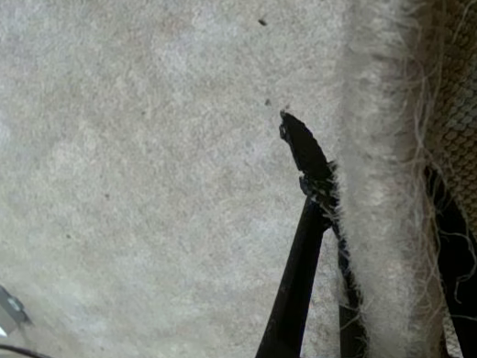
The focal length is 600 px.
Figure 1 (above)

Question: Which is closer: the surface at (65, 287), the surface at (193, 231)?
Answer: surface at (193, 231)

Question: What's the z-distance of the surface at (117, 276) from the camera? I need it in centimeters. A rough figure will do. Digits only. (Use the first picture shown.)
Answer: 55

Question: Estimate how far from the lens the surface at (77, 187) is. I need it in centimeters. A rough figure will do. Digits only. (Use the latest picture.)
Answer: 49

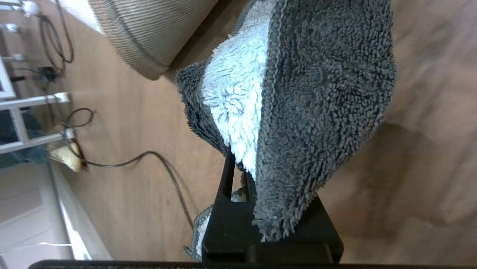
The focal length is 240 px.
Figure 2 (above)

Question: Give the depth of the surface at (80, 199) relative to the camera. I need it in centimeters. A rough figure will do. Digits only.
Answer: 118

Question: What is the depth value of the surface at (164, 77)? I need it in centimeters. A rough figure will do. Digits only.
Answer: 39

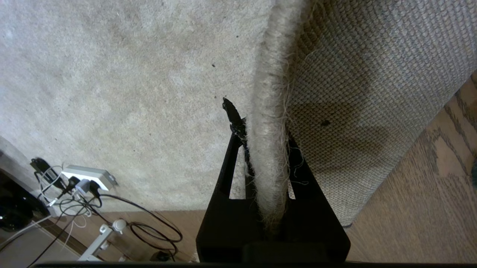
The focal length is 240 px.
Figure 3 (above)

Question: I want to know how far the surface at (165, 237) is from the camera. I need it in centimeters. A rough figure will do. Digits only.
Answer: 81

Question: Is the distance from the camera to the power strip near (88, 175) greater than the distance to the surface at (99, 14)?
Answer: yes

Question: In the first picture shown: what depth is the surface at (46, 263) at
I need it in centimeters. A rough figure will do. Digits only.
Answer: 61

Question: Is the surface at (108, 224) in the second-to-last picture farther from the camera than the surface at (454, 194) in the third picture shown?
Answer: yes

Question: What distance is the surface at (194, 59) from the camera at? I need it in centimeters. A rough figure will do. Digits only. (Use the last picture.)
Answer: 32

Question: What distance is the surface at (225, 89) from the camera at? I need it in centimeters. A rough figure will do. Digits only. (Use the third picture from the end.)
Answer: 35

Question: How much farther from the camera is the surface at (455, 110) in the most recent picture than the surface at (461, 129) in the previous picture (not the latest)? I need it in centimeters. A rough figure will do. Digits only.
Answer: 8

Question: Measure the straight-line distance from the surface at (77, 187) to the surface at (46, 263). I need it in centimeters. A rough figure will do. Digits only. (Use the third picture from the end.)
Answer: 15

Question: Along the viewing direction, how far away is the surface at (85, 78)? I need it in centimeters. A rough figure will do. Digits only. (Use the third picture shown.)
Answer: 43

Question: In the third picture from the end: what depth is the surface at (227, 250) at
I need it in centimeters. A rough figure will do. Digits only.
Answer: 45

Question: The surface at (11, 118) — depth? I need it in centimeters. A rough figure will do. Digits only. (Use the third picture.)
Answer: 69

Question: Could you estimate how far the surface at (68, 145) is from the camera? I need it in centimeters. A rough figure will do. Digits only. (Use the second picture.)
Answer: 90

